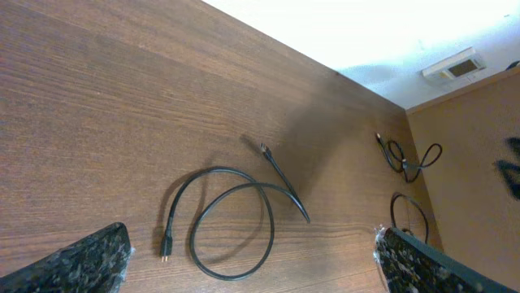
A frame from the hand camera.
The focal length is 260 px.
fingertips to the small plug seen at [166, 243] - 25.2 cm
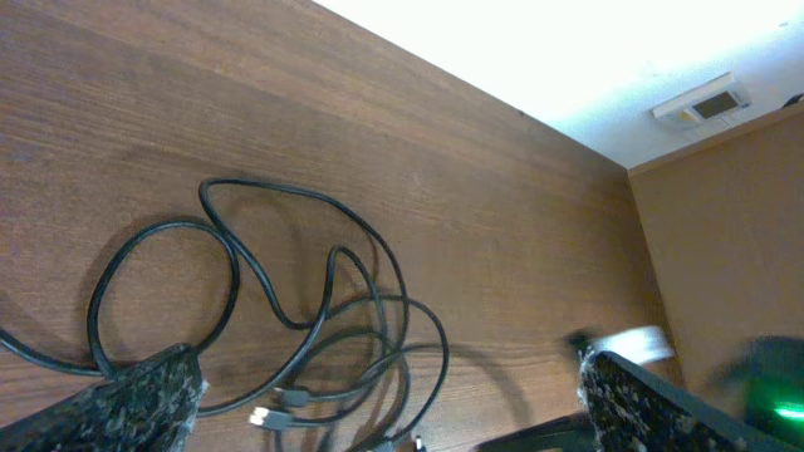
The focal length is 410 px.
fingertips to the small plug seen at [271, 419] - 25.9 cm
